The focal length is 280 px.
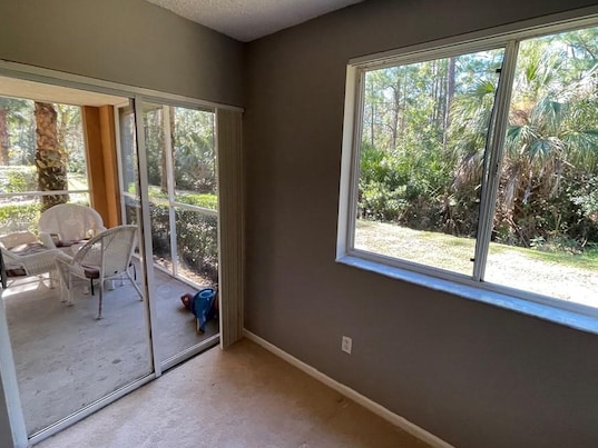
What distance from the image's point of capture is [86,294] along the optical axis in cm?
247

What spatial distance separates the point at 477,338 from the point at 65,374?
2580 mm

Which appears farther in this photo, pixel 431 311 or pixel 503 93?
pixel 431 311

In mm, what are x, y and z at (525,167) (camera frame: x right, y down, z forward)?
(1052, -267, 1260)

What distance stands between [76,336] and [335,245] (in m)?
2.19

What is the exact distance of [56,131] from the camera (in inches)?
68.4

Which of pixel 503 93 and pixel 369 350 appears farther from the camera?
pixel 369 350

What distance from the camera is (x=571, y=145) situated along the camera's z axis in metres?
1.15

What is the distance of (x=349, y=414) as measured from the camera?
71.0 inches

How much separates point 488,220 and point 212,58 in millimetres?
2036

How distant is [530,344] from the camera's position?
126 centimetres

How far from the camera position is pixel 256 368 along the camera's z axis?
216 centimetres

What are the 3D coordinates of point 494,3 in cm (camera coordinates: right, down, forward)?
(87, -98, 116)

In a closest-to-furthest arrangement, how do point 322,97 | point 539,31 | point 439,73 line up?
point 539,31 < point 439,73 < point 322,97

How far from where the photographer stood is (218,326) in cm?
258

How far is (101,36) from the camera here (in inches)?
56.3

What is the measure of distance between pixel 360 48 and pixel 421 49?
0.35 meters

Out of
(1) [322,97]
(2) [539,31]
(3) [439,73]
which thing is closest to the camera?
(2) [539,31]

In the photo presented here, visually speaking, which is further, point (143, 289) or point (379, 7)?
point (143, 289)

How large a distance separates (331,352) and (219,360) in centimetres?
90

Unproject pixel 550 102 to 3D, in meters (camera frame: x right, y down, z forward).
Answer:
(1.10, -0.53, 1.17)

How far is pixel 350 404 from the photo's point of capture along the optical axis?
1.88 metres

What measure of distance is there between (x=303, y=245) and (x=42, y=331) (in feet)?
7.13
